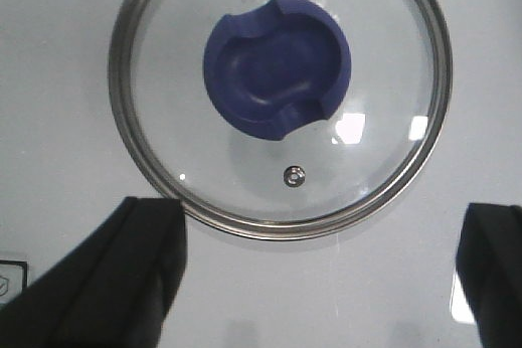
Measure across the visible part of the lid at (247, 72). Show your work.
Physical size ≈ 17.6 cm
Endpoints: (110, 72), (450, 72)
Size in the image = 450 − 110 = 340 px
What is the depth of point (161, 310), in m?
0.089
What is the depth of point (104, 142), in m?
0.262
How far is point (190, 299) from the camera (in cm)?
26.4
